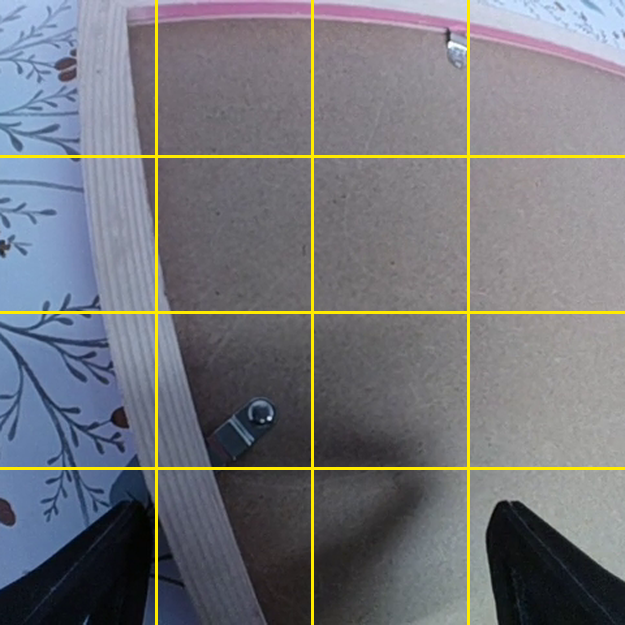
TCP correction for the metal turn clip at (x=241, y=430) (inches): left: 0.8, up: 0.5
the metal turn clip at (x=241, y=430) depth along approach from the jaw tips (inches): 0.8
